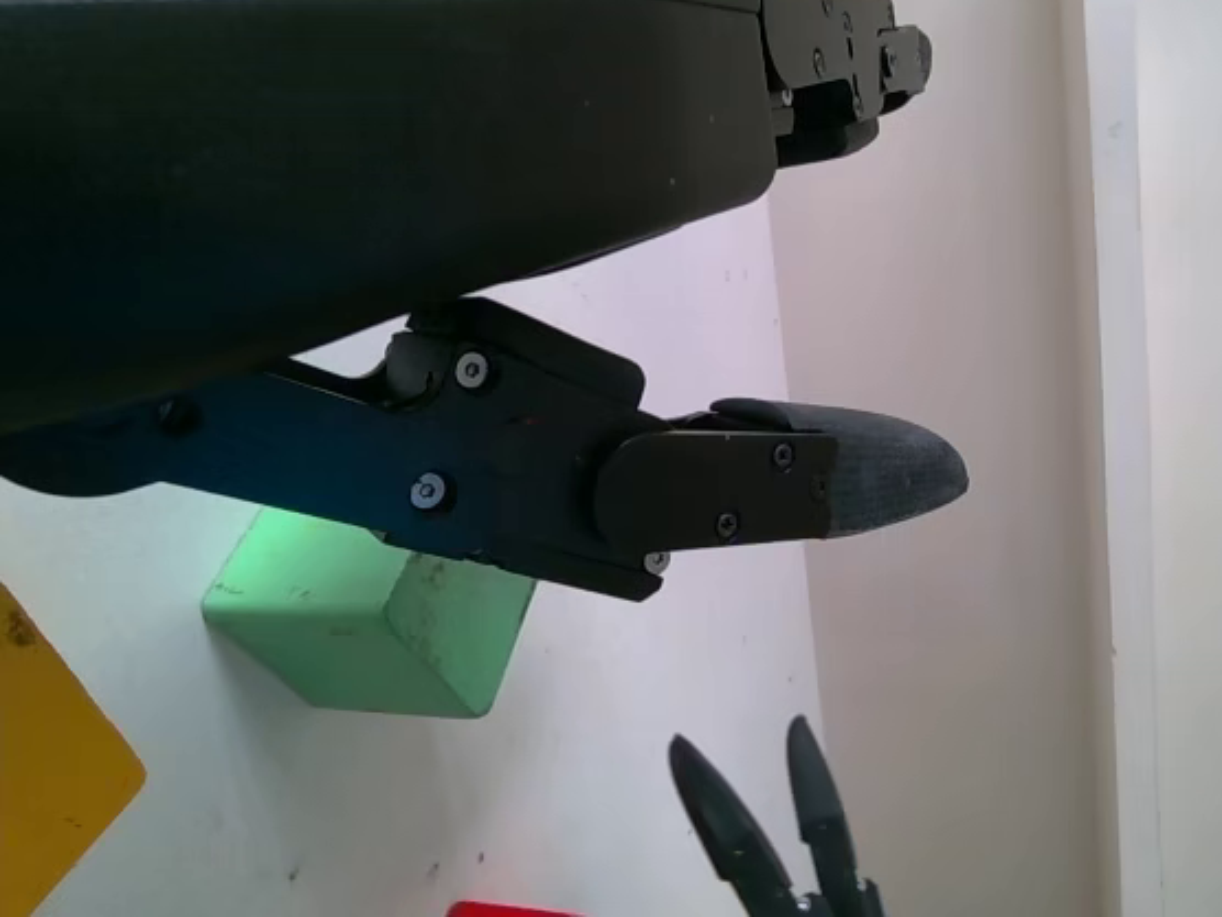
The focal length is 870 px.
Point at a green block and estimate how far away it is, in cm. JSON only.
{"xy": [376, 621], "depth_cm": 15.1}
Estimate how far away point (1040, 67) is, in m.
0.517
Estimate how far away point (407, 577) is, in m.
0.155
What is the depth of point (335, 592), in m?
0.155
